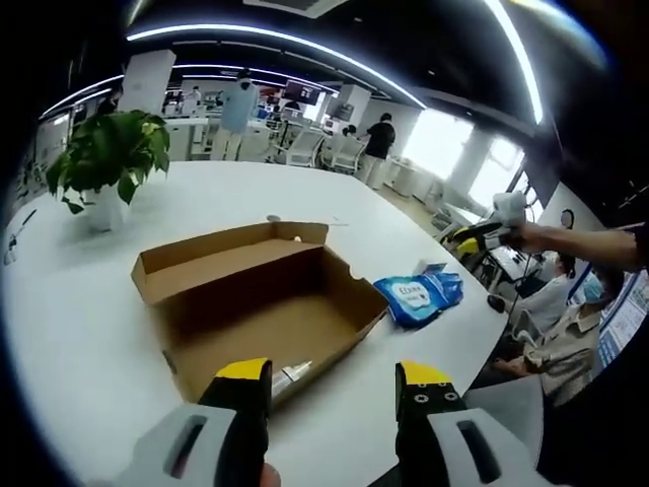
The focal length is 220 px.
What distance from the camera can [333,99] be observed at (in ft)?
9.081

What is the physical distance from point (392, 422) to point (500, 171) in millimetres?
4731

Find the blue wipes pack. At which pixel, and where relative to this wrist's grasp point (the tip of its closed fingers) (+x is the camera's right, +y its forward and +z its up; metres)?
[418,296], offset (0.188, 0.319, -0.023)

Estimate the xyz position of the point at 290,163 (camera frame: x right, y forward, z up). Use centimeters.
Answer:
(-52.7, 234.0, 120.1)

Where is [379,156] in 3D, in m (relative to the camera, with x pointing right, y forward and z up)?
(0.734, 3.095, 1.726)

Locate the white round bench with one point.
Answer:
(81, 335)

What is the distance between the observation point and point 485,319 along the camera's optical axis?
52.9 centimetres

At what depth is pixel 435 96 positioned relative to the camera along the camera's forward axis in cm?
319.5

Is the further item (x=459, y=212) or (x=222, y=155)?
(x=222, y=155)

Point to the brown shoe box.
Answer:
(259, 304)

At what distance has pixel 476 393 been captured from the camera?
291 mm

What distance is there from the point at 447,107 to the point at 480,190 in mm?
2150

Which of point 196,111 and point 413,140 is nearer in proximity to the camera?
point 196,111

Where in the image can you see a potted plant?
[106,162]

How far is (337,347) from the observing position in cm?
31.5

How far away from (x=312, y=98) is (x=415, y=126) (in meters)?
2.982

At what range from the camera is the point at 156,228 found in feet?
1.218

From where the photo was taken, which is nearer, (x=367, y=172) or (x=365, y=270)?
(x=365, y=270)

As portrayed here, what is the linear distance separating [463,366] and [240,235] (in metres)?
0.547

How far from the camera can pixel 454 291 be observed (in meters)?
0.492

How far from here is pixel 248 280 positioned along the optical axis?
0.928 ft
